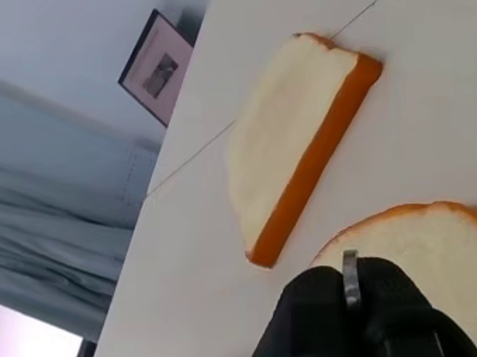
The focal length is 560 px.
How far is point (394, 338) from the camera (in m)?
0.07
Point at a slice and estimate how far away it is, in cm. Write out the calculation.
Pixel: (311, 90)
Endpoints: (239, 221), (336, 47)
Size in the image = sqrt((336 - 239)^2 + (221 - 47)^2) = 199 px
Physical size: about 10.1 cm
Depth = focal length * physical size / size in the image = 560 * 10.1 / 199 = 28.4 cm
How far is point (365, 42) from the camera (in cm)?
26.7
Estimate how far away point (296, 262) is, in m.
0.25
